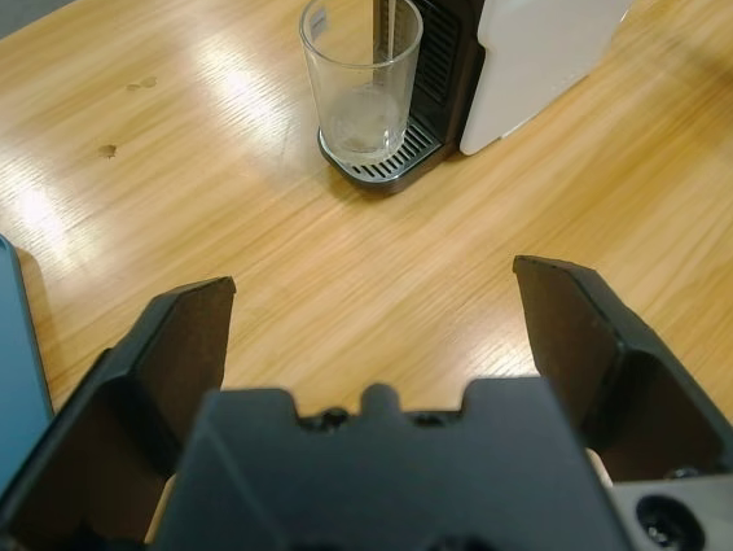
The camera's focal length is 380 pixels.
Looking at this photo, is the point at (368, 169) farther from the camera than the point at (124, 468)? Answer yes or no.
yes
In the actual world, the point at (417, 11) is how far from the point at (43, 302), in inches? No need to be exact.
13 in
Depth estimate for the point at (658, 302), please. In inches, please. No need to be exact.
11 in
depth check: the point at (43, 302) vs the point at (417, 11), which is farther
the point at (43, 302)
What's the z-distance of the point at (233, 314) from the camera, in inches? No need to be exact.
11 in
